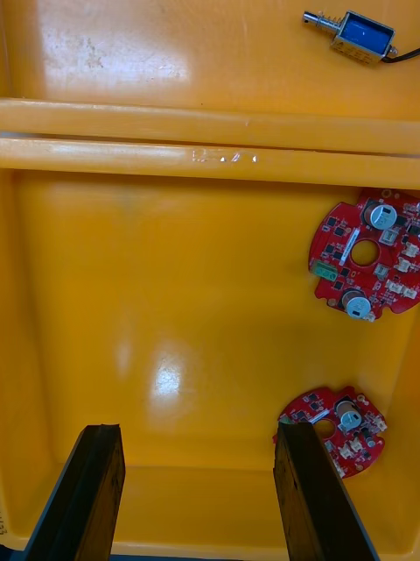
Compute the depth of point (233, 458) in camera coordinates. Give it in cm. Answer in a sentence.
Answer: The range from the camera to point (233, 458) is 31.6 cm.
Let me know the depth of point (392, 388). Give it in cm. Answer in a sentence.
Answer: The distance from the camera to point (392, 388) is 28.7 cm.
Tell me by how much point (208, 49) is farther from the camera than point (247, 132). Give it in cm. Answer in a sentence.
Answer: From the camera, point (208, 49) is more distant than point (247, 132) by 4.3 cm.
Which one is more distant from the lens: point (296, 266) or point (45, 497)? Answer in a sentence.
Answer: Ranking point (296, 266) and point (45, 497) by depth, the farther comes out as point (45, 497).
how far away is point (263, 41) from the camera in this shot
Give it in cm. Answer in a sentence.
Answer: Point (263, 41) lies at roughly 20.6 cm from the camera.
What's the 3D distance point (296, 266) to point (392, 388)? Give it in cm. Answer in a sentence.
Answer: The straight-line distance between point (296, 266) and point (392, 388) is 14.1 cm.
